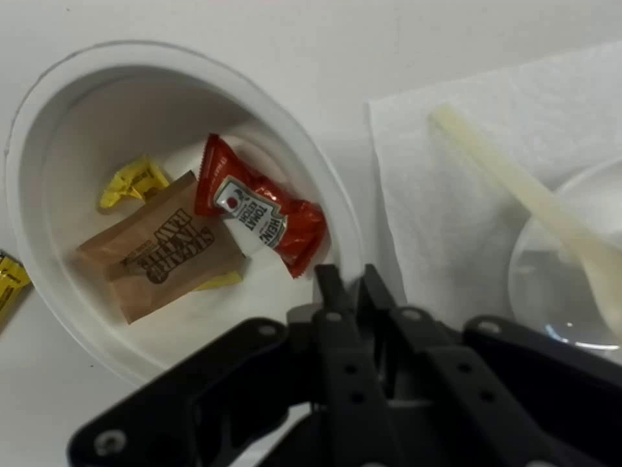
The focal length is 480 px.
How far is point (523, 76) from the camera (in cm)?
22.0
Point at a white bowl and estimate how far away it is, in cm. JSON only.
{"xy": [28, 189], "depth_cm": 20.7}
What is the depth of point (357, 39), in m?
0.22
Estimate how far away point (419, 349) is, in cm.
10.8
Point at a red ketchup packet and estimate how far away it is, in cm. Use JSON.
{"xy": [259, 202], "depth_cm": 20.3}
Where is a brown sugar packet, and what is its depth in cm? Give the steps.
Pixel: (162, 249)
Edges: (108, 294), (218, 218)
Span in pixels = sqrt((218 - 108)**2 + (294 - 218)**2) = 134 px
True span ~ 6.6 cm
Depth = focal length * true span / span in pixels = 480 * 6.6 / 134 = 23.6 cm
